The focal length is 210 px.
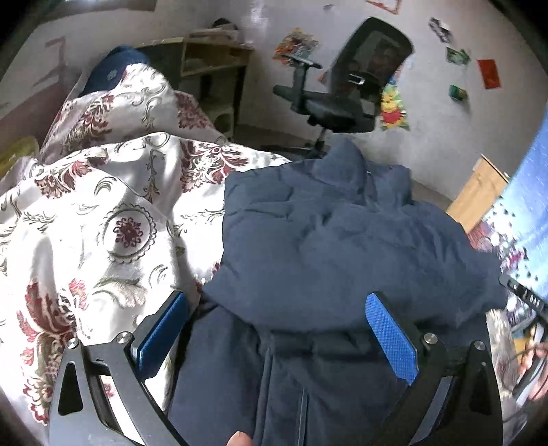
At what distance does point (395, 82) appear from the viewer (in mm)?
1157

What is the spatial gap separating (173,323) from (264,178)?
0.846ft

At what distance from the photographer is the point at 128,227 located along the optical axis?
0.153 metres

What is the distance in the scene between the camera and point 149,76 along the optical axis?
0.340 metres

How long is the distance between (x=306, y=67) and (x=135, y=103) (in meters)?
0.691

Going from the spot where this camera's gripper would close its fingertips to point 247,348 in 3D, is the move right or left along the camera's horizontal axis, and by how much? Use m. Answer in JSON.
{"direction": "left", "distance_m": 0.023}

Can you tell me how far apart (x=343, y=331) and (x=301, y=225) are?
4.64 inches

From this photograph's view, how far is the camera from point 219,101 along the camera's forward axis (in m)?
1.221

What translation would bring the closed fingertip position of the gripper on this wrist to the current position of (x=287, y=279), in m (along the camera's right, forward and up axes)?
(0.011, 0.050, -0.008)

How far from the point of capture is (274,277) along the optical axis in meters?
0.181

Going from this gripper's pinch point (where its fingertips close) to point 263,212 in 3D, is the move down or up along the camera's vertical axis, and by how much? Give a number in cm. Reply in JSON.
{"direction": "up", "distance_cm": 5.4}

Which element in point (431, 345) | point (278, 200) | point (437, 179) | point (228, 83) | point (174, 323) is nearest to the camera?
point (431, 345)

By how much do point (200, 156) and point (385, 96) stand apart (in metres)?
1.662

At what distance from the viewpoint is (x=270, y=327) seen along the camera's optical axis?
0.165 meters

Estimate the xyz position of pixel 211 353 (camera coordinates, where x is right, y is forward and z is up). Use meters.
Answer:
(-0.053, 0.148, -0.102)

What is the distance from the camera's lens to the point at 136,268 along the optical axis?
0.483 ft

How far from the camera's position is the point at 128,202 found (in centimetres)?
16.3

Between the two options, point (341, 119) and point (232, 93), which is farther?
point (232, 93)

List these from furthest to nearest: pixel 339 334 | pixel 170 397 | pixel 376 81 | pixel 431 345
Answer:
pixel 376 81, pixel 339 334, pixel 170 397, pixel 431 345

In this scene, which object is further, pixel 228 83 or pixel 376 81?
pixel 228 83

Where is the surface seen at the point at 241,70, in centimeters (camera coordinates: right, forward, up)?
(-25.7, 125.7, 122.6)

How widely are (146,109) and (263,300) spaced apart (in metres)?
0.420

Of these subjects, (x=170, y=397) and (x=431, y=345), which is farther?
(x=170, y=397)

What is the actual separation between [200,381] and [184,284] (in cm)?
9.6

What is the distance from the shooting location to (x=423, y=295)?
0.172m

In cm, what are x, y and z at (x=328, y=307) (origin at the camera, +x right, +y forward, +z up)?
(4.6, 16.8, -6.6)

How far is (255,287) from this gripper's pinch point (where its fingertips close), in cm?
5.1
